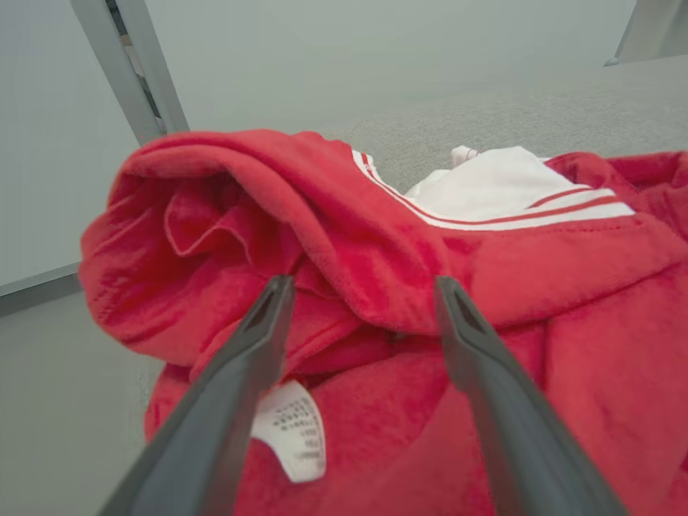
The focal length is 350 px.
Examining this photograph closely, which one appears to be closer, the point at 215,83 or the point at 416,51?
the point at 215,83

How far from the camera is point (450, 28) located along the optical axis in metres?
0.606

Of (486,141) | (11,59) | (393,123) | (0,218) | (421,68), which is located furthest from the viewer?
(421,68)

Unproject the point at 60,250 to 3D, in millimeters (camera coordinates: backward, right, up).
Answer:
(-585, -475, 12)

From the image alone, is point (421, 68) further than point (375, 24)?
Yes

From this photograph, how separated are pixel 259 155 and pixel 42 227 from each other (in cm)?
62.6

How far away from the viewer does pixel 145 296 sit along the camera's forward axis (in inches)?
5.02

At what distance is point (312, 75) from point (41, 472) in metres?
0.687

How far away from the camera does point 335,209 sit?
0.385 ft

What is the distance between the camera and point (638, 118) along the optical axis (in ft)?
0.934

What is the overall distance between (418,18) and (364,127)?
406 millimetres

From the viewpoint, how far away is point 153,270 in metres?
0.126

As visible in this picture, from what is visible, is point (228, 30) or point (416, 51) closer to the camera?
point (228, 30)

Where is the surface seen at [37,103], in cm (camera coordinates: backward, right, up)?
(-45.0, -40.2, 20.3)

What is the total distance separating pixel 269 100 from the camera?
0.565 metres

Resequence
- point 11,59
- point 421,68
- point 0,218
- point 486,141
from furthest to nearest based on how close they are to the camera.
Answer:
1. point 421,68
2. point 0,218
3. point 11,59
4. point 486,141

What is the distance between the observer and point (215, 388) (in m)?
0.069

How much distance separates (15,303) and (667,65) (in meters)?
1.077

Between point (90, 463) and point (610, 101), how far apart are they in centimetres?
73.0

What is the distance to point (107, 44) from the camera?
0.445 m

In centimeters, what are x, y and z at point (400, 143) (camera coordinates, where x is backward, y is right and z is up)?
(-27.5, 4.5, 9.0)

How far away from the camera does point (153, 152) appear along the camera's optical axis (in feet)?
0.363

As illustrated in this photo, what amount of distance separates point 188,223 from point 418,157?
18.4cm
